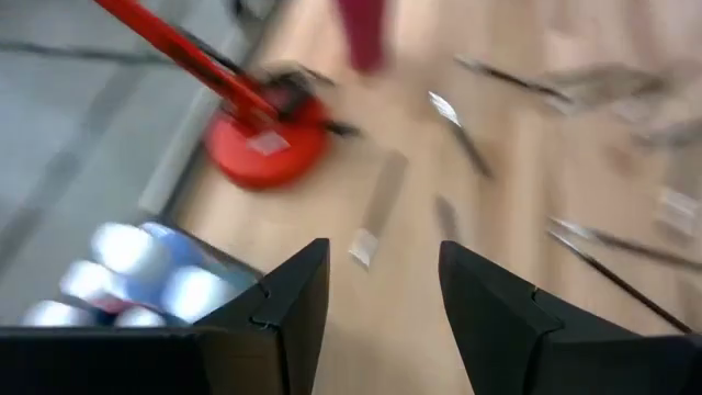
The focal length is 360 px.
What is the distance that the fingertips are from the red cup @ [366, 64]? about 0.409 m
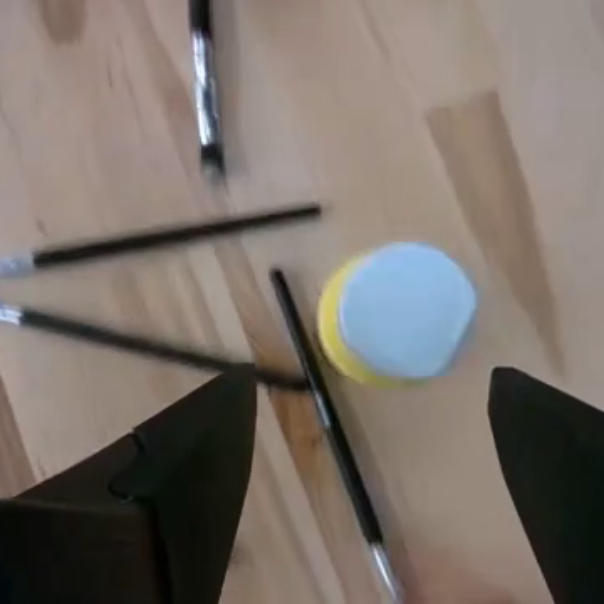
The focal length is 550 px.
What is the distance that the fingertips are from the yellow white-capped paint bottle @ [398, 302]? about 0.020 m
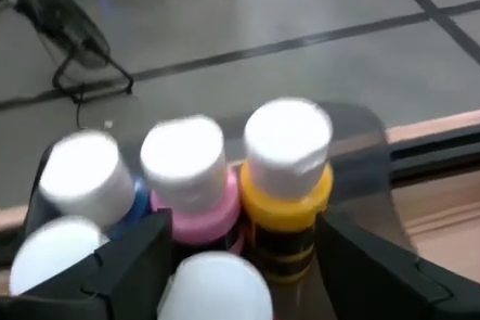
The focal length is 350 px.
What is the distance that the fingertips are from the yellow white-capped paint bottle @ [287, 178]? about 0.021 m
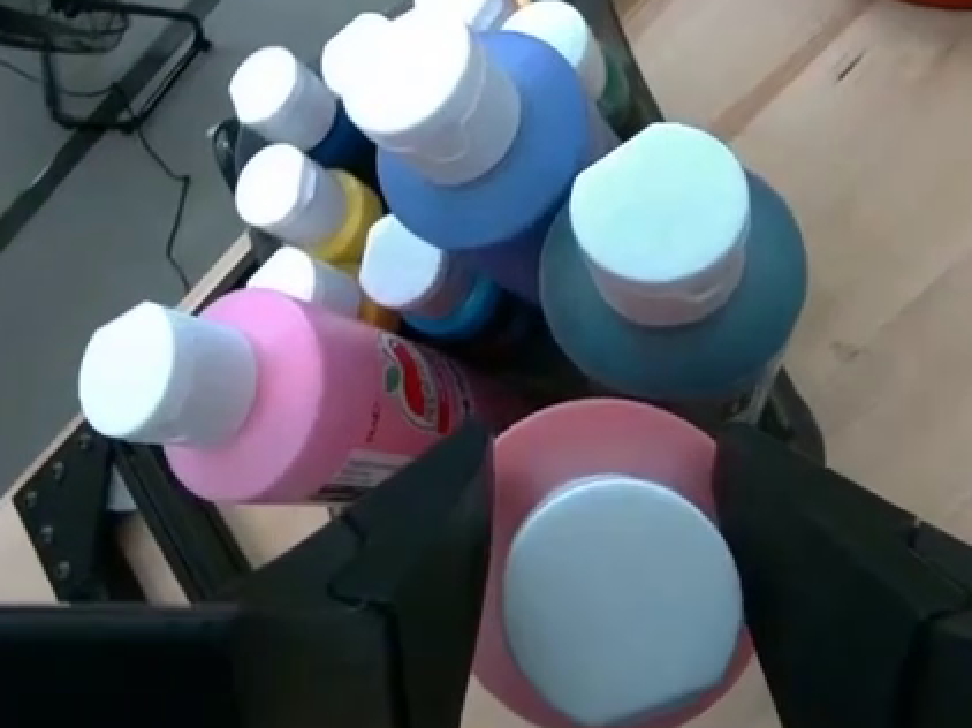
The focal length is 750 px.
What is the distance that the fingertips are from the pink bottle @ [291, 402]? about 0.084 m
